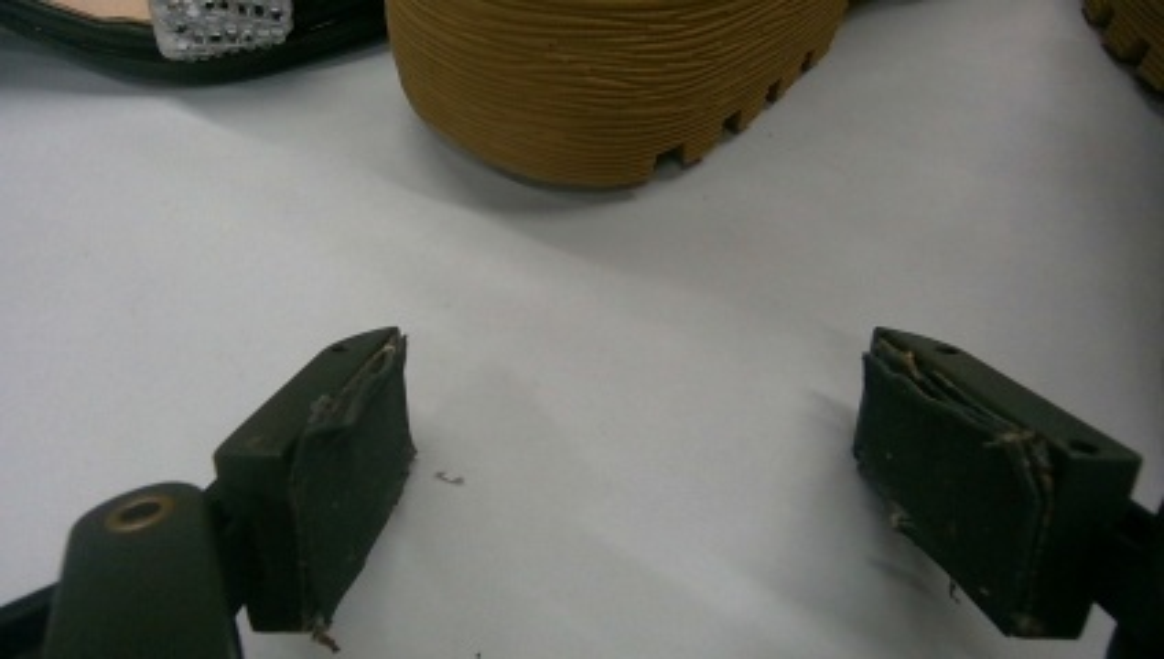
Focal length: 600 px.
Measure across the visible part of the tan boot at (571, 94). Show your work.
Physical size ≈ 9.4 cm
Edge pixels: (407, 94), (781, 94)
Apparent size = 781 − 407 = 374 px
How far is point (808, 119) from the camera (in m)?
0.153
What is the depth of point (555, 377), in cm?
11.3
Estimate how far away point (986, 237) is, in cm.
13.1
